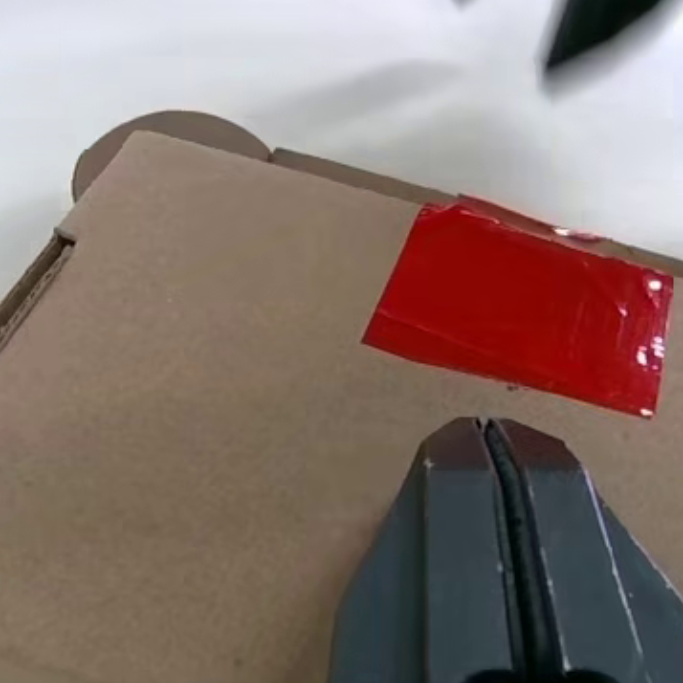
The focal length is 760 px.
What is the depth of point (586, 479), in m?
0.076
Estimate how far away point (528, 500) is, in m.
0.071
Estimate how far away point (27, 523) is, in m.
0.092
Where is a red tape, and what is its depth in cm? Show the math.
Location: (519, 305)
Opposite edges: (395, 268), (666, 336)
Size in pixels = sqrt((666 - 395)**2 + (336 - 268)**2) = 279 px
Actual size ~ 4.5 cm
Depth = focal length * actual size / size in pixels = 760 * 4.5 / 279 = 12.3 cm
